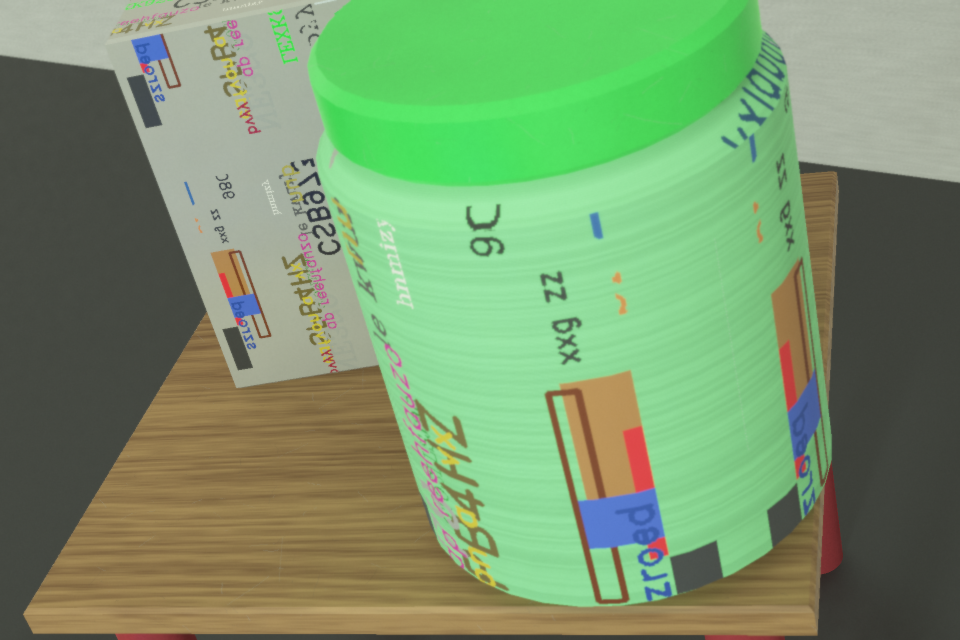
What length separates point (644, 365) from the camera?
263mm

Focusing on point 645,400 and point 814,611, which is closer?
point 645,400

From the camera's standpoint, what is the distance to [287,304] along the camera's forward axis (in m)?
0.379

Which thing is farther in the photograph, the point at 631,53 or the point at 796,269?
the point at 796,269

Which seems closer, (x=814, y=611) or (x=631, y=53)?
(x=631, y=53)

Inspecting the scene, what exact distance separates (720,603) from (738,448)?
35mm

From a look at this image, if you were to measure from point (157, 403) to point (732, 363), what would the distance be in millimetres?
181

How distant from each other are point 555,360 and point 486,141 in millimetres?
41

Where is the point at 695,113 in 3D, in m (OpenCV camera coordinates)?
(0.035, -0.034, 0.249)

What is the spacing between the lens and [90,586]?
13.47 inches

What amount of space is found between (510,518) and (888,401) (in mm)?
283

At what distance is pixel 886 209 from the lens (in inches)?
25.05

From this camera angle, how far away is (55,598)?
341 millimetres

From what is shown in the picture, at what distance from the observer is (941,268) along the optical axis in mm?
593

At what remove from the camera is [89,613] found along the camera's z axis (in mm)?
336

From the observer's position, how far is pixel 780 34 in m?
2.607

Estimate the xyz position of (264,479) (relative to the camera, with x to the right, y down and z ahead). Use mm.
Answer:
(-51, 38, 361)
